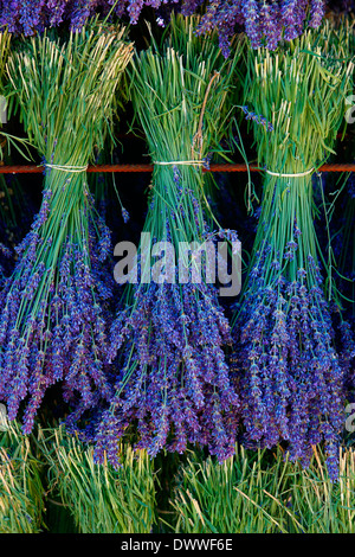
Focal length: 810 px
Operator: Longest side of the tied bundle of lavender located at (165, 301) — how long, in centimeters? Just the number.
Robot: 40.0
